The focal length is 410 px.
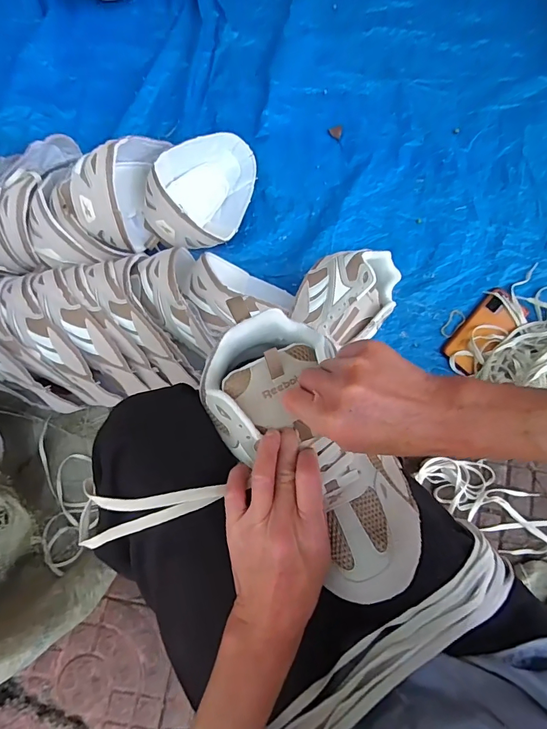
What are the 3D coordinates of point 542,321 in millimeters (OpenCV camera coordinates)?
(473, -76, 727)

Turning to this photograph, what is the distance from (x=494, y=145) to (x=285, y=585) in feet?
2.90

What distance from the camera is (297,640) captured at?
28.6cm

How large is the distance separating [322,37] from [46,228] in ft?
2.18

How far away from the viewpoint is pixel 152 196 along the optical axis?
0.67 meters

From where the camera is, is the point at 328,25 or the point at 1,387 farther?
the point at 328,25

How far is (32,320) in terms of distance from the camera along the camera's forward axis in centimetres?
59.6

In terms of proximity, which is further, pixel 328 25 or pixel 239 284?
pixel 328 25

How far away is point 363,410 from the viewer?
9.91 inches

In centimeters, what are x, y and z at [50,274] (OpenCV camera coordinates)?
(-33.2, -13.4, 61.7)

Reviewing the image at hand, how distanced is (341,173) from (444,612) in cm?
74.3

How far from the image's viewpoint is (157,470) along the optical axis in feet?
1.02

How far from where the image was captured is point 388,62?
2.783 ft

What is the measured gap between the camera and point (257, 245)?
30.34 inches

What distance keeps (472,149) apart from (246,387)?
2.503ft

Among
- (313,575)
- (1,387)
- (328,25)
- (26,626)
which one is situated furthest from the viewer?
(328,25)

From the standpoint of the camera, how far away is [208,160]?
0.75m

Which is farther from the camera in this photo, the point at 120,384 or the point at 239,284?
the point at 239,284

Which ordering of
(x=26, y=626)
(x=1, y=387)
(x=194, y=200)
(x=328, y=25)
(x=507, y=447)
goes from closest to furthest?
1. (x=507, y=447)
2. (x=26, y=626)
3. (x=1, y=387)
4. (x=194, y=200)
5. (x=328, y=25)

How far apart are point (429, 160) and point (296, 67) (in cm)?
32.6

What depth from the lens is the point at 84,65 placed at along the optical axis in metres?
0.83

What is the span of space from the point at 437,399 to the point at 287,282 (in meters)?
0.54

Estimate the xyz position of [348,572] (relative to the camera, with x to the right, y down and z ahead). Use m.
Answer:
(0.056, 0.155, 0.310)
